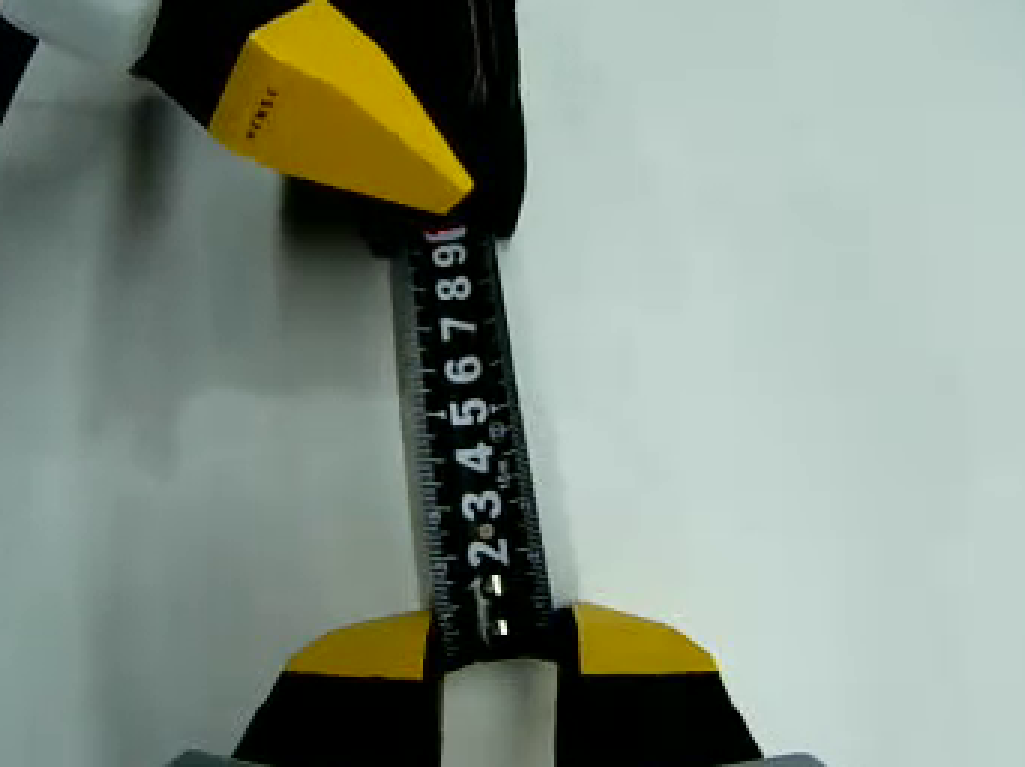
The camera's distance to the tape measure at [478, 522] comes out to 4.4 in.
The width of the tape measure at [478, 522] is 0.9 in.
